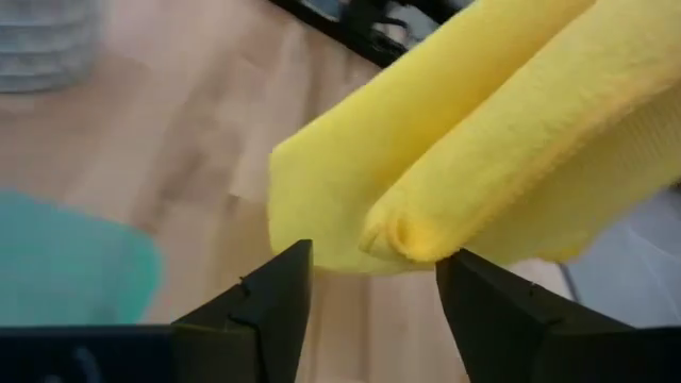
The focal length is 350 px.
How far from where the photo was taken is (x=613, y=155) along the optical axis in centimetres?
10.3

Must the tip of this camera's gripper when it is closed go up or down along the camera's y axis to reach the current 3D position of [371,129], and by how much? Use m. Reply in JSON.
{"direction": "up", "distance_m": 0.042}

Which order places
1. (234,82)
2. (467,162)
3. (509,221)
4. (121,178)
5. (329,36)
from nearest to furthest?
(467,162) < (509,221) < (121,178) < (234,82) < (329,36)

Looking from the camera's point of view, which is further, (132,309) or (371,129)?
(132,309)

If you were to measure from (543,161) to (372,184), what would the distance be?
0.06m

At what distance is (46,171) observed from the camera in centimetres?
20.1

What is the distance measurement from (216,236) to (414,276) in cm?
17.8

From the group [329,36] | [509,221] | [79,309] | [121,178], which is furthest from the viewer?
[329,36]

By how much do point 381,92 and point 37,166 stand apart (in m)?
0.21

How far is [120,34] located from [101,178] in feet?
0.48

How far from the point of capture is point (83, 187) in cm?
20.7

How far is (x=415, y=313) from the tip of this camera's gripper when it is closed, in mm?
207

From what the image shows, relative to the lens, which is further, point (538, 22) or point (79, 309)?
point (79, 309)

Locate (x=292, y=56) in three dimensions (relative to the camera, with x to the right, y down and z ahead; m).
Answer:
(-0.061, -0.163, 0.406)

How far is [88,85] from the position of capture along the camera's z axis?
24.5cm

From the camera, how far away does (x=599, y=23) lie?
0.252ft

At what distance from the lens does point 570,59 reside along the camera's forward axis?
79 millimetres

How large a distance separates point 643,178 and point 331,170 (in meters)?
0.10

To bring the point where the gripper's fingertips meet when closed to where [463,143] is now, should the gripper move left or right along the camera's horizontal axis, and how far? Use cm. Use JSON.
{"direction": "right", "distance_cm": 2.1}

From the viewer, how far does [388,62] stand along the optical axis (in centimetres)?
50.9

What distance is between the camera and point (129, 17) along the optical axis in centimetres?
30.1

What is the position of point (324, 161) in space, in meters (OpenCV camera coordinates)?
(-0.007, -0.013, 0.129)

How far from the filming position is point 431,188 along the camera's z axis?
9.0 cm

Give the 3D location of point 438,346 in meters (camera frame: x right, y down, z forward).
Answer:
(0.080, 0.126, 0.287)

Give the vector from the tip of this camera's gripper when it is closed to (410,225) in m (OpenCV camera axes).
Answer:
(0.008, -0.011, -0.017)

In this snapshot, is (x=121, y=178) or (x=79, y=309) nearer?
(x=79, y=309)

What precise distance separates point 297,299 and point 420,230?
1.44 inches
